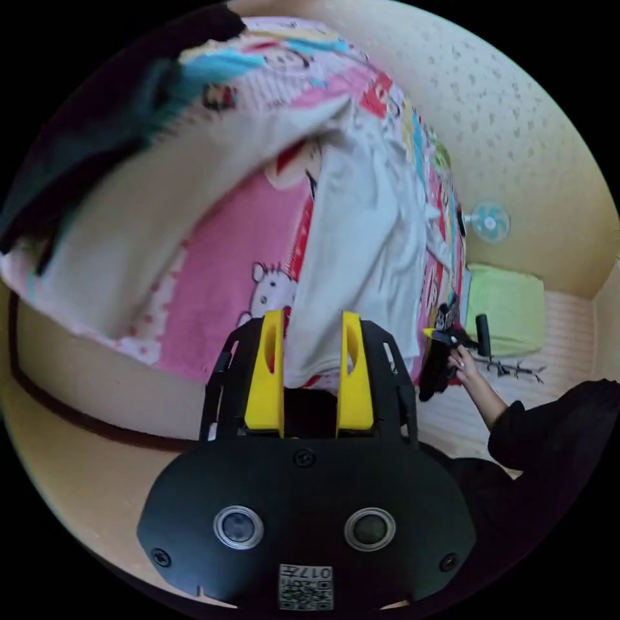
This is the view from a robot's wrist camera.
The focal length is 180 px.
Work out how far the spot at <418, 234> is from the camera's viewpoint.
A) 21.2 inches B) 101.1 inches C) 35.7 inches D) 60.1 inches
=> A) 21.2 inches
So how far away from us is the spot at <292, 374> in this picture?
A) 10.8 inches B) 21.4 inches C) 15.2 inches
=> A) 10.8 inches
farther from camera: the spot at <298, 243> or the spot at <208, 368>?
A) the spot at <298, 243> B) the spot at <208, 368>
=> A) the spot at <298, 243>
